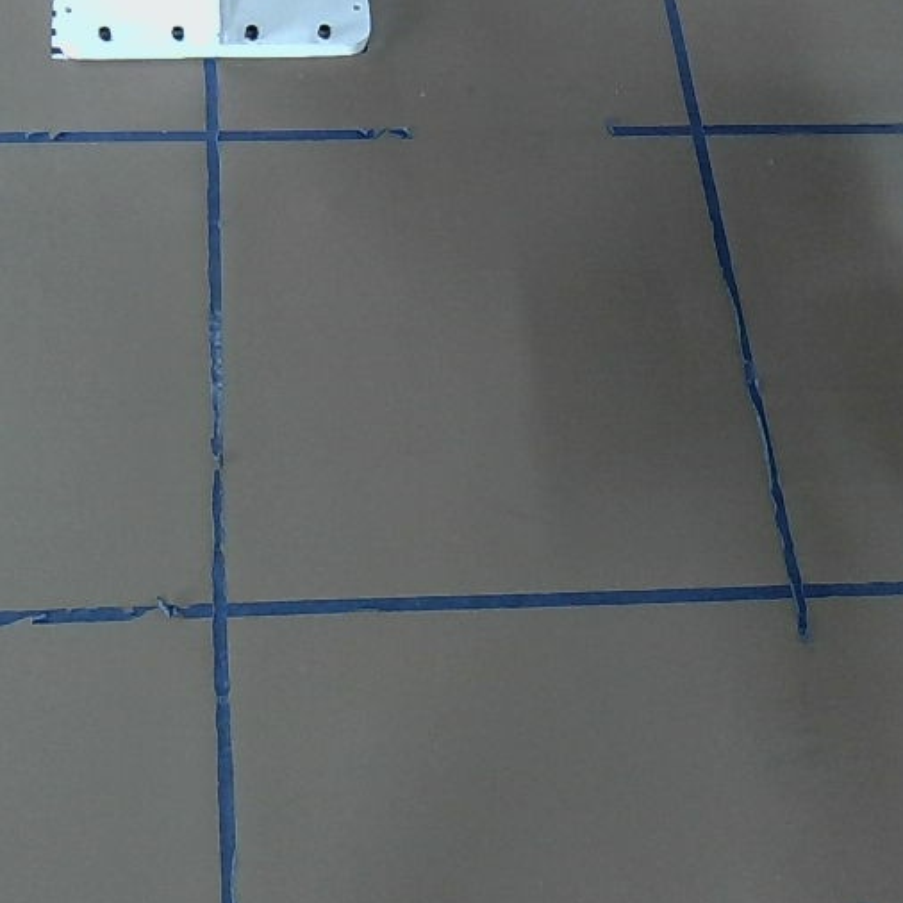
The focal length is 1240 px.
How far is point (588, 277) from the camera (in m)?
0.96
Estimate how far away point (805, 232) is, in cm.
98.0
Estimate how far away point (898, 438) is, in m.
0.91
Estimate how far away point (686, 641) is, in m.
0.84
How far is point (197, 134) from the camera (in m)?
1.00
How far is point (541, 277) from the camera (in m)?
0.96
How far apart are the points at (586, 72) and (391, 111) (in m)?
0.17
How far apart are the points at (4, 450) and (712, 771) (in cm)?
52.7
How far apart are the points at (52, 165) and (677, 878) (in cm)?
68.5
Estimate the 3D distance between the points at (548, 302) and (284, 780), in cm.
41.1
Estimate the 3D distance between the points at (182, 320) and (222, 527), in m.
0.17
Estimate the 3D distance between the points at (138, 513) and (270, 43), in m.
0.42
